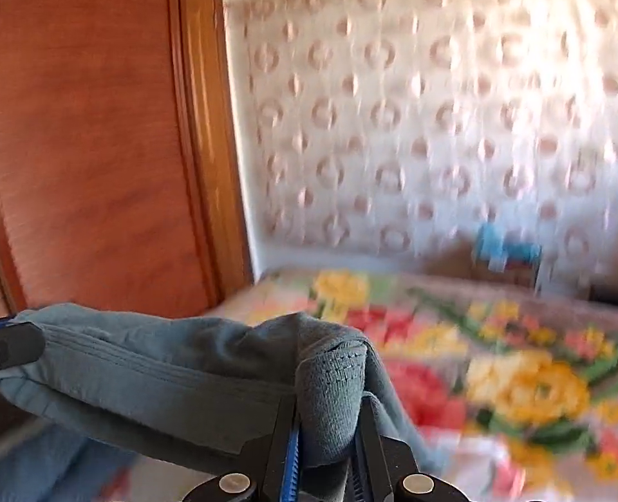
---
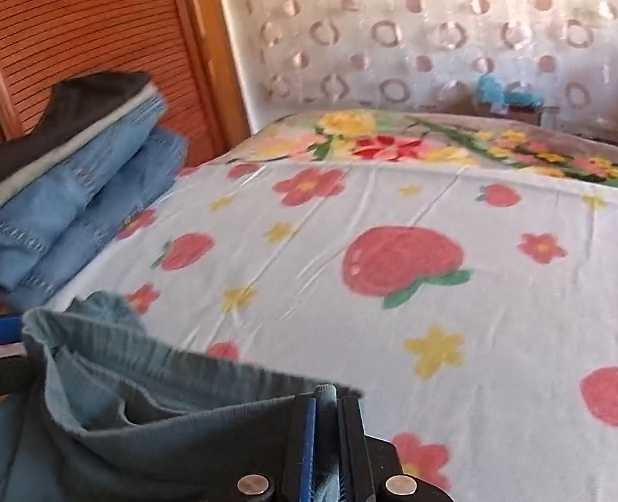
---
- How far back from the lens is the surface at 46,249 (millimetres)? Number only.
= 326
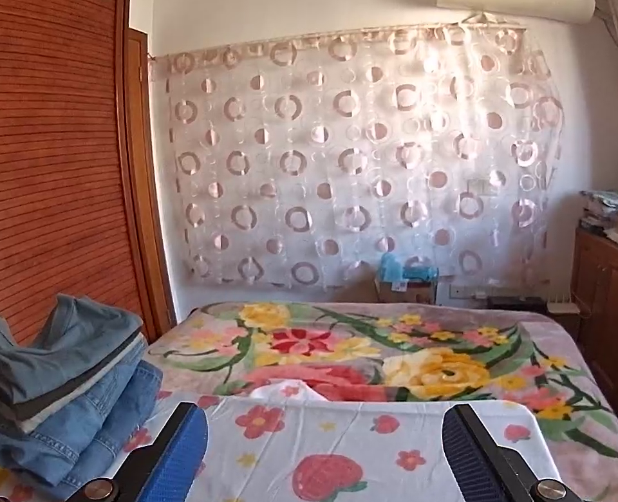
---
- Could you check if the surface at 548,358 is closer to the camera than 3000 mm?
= Yes
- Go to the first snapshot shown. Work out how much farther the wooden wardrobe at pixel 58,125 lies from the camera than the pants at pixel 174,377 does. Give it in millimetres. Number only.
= 675
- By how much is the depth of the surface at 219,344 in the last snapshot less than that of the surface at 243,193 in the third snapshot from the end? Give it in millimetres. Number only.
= 1073
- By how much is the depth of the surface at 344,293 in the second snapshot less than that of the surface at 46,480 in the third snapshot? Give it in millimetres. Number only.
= 79
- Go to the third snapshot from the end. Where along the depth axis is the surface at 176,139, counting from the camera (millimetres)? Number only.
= 1213
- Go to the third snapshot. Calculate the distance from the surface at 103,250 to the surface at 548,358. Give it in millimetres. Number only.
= 1485
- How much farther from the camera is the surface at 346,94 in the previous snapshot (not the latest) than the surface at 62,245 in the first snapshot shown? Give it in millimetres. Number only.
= 1183
